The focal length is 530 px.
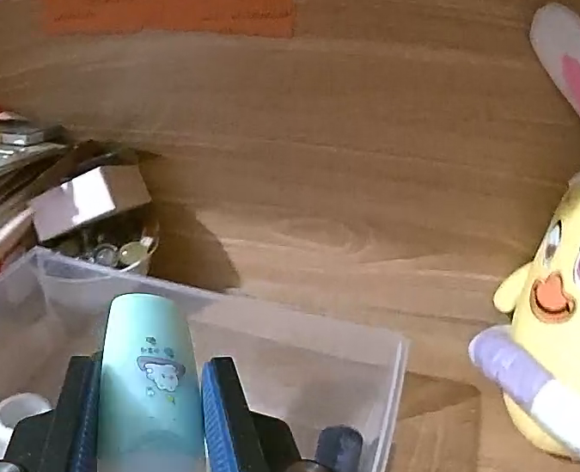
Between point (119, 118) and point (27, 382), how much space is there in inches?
8.77

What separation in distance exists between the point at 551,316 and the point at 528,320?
0.022m

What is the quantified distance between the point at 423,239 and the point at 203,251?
0.186 meters

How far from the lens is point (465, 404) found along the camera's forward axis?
13.87 inches

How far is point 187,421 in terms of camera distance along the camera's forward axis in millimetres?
106

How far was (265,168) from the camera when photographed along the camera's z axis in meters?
0.410

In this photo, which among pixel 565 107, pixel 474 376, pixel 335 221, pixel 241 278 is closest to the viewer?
pixel 565 107

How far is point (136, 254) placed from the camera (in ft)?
1.273

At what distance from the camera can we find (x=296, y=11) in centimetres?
35.2

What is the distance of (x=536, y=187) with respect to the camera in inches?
14.70

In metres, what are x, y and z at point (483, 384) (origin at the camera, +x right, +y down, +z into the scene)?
(0.150, 0.107, 0.369)

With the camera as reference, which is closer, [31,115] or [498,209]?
[498,209]

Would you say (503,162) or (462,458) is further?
(503,162)

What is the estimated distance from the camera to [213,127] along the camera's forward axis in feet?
1.322

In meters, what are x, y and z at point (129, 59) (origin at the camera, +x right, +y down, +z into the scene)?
(-0.121, -0.140, 0.388)

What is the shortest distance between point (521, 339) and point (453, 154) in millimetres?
142

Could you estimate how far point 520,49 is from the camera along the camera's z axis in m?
0.332
